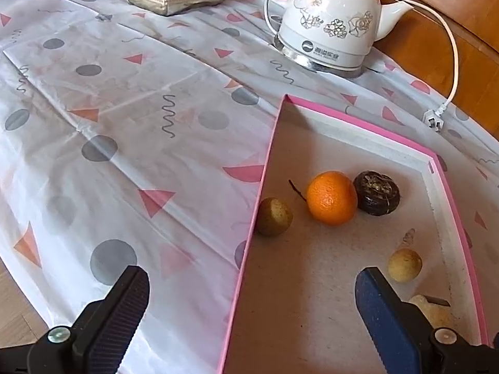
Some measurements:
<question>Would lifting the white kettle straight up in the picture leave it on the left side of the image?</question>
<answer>No.</answer>
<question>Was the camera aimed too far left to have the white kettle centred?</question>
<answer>Yes.</answer>
